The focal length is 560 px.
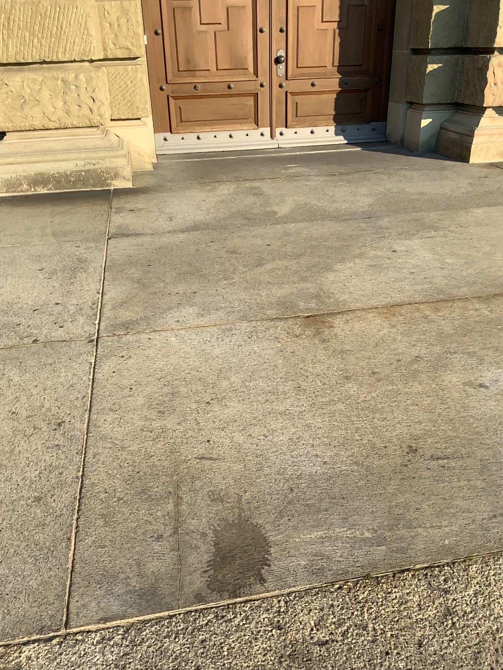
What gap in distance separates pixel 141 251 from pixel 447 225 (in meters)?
2.02

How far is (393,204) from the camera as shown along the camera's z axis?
14.1 ft

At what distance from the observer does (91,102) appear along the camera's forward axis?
465 cm

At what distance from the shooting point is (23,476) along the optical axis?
5.38 ft

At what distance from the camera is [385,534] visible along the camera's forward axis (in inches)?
55.7

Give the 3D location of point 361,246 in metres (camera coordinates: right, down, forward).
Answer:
(0.67, -0.49, 3.36)

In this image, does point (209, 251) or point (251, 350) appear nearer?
point (251, 350)

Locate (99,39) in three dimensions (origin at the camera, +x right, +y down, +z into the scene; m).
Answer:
(-1.21, -2.32, 4.48)

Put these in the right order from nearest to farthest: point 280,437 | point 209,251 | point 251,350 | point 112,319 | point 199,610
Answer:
1. point 199,610
2. point 280,437
3. point 251,350
4. point 112,319
5. point 209,251

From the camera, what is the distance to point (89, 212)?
411cm

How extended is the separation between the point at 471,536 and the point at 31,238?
125 inches

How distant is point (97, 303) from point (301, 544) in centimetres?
172

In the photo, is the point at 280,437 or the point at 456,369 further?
the point at 456,369

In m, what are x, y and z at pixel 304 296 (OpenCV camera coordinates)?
(0.26, -0.16, 2.74)

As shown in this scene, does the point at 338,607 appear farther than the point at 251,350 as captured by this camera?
No

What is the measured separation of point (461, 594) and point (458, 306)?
159cm

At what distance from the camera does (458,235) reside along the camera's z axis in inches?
138

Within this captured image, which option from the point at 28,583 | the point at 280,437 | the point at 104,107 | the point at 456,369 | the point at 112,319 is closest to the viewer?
the point at 28,583

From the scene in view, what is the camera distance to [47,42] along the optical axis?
4391mm

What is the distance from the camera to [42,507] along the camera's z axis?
152cm

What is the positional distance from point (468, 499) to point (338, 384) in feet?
2.12

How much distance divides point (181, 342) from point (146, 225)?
1.67 m

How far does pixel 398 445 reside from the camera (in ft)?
5.67
